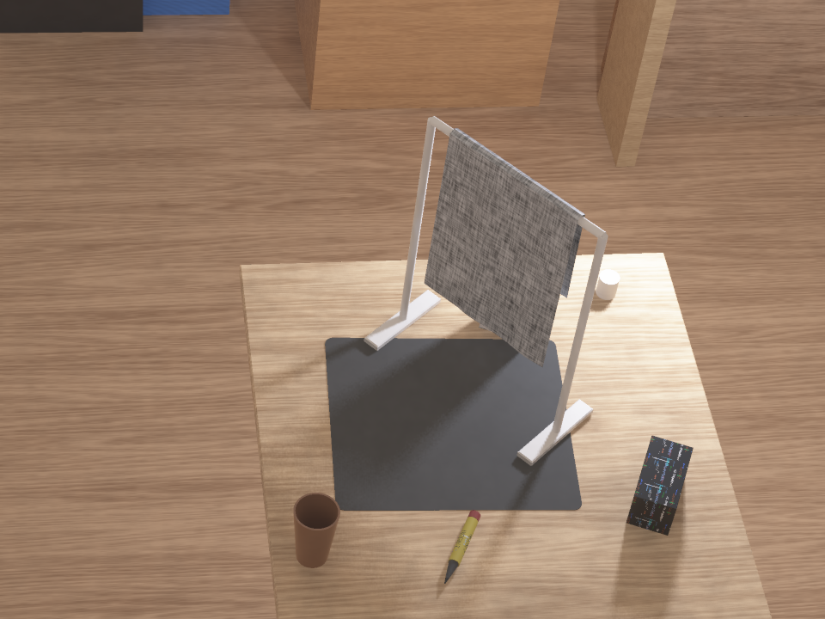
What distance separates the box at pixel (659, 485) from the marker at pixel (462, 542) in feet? ~1.1 ft
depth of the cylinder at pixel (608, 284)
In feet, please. ~11.6 ft
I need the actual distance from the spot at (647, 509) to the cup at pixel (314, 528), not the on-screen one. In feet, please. ~1.7 ft
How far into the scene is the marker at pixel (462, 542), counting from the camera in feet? ~10.3 ft
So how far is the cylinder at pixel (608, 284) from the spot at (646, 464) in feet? ~1.4 ft
